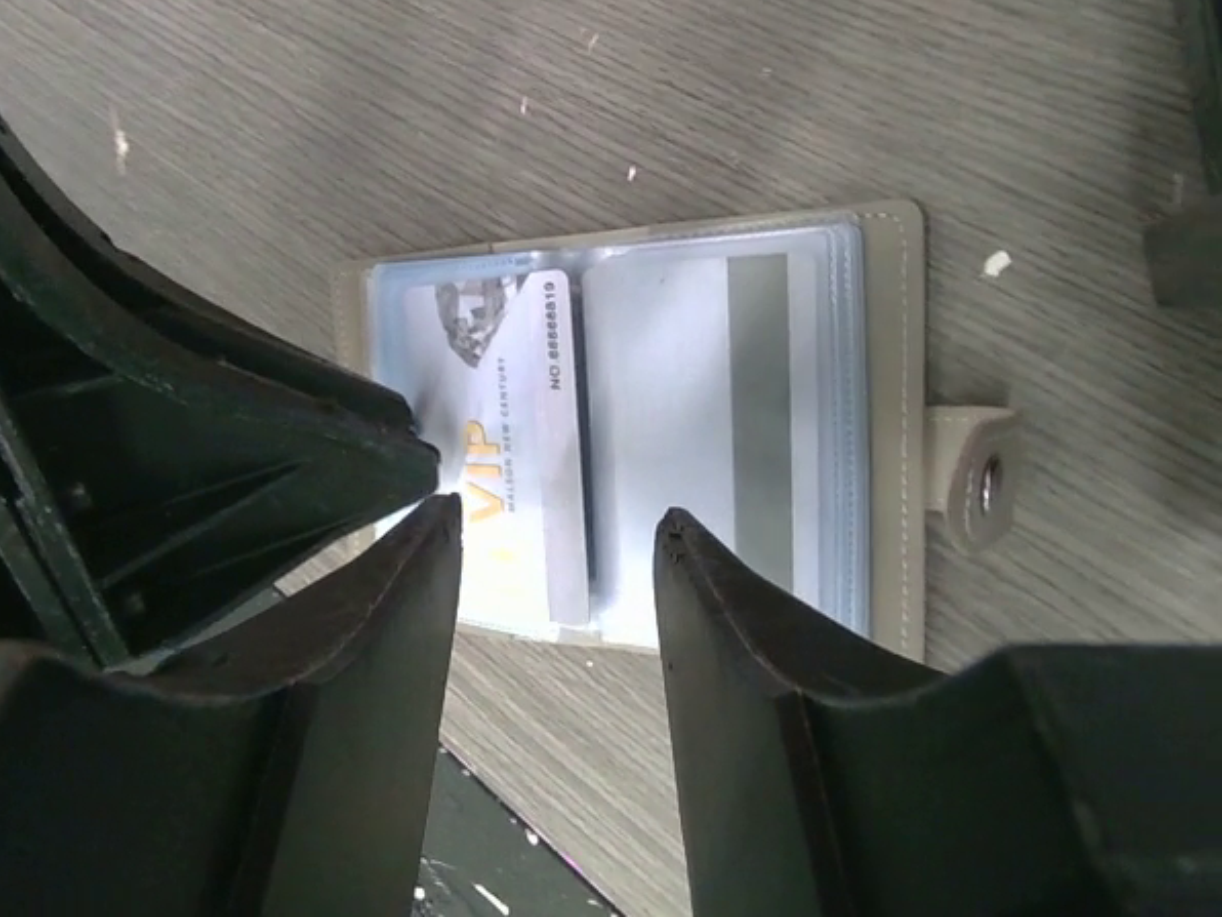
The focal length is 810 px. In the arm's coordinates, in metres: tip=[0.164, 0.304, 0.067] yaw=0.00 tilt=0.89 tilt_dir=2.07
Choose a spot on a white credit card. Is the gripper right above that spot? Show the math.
White credit card: pixel (486, 343)
Going straight down, the gripper lands at: (649, 483)
Gap right in the picture ≈ -0.040 m
Gap up in the picture ≈ 0.031 m
Picture right, in the arm's axes = (cos(yaw), sin(yaw)) = (cos(0.00), sin(0.00)) = (1.000, 0.000)
Picture up, in the arm's axes = (-sin(yaw), cos(yaw)) = (0.000, 1.000)
Move = gap right · picture right + gap up · picture up = -0.040 · (1.000, 0.000) + 0.031 · (0.000, 1.000) = (-0.040, 0.031) m
Goal = tip + move = (0.164, 0.304) + (-0.040, 0.031) = (0.124, 0.335) m
Distance to move = √((-0.040)² + 0.031²) = 0.051 m
Lined up (within 0.02 m)? 0.051 ≥ 0.02, so no
